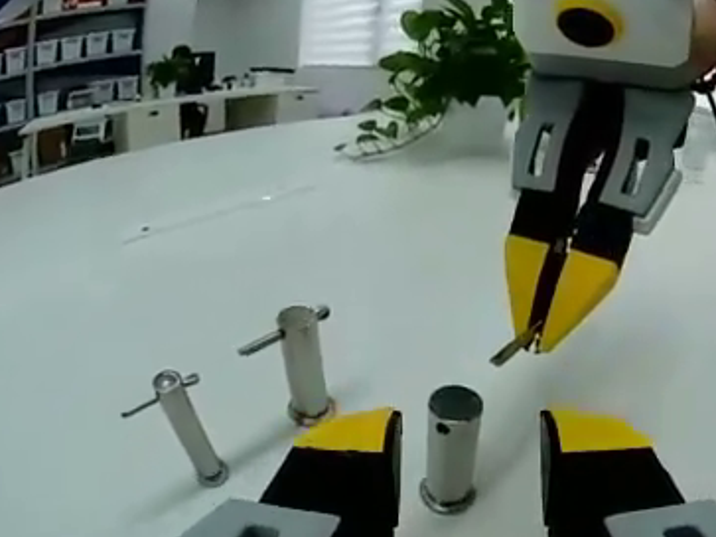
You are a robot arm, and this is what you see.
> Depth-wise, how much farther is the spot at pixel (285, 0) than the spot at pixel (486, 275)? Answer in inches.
145.3
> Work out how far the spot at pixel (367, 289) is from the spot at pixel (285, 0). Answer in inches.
191.9
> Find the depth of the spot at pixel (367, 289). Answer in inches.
13.5
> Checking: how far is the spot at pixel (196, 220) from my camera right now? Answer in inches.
19.3
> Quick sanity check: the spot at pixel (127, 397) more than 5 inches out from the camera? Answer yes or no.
yes
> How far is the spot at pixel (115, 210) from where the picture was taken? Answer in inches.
20.8
